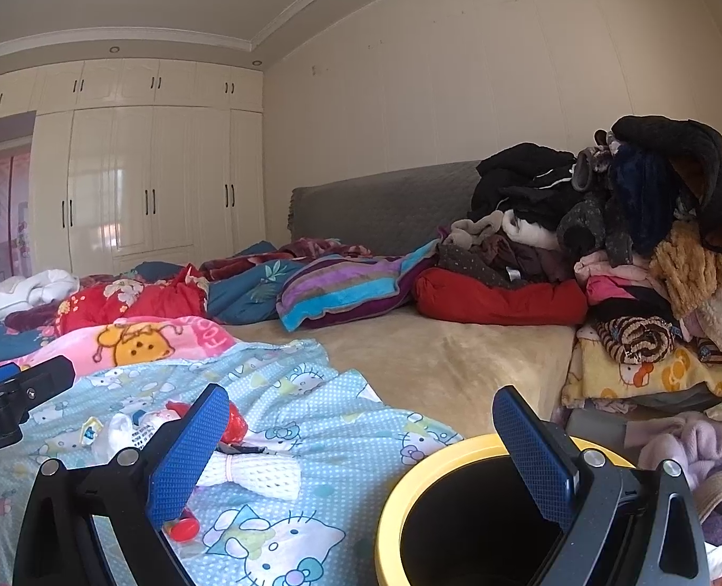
1. how far between the spot at pixel [279, 196] and the spot at pixel [502, 407]
[m] Round it.
~3.2 m
2. Not the pixel distance, the real one: how far is the spot at pixel [243, 459] from the spot at pixel [110, 142] in m? Round it.
~3.0 m
3. Which one is less deep in the scene, the spot at pixel [211, 491] or the spot at pixel [315, 25]?
the spot at pixel [211, 491]
4. Can you tell me whether the spot at pixel [279, 196] or the spot at pixel [243, 459] is closer to the camera?
the spot at pixel [243, 459]
